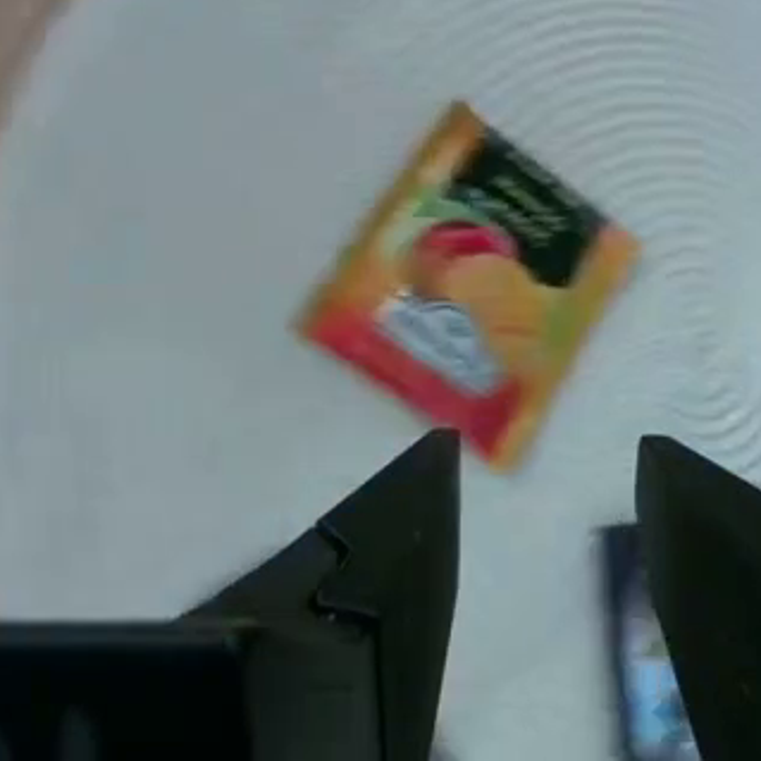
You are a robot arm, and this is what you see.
Q: Hey, how wide's the orange sachet?
A: 6.7 cm
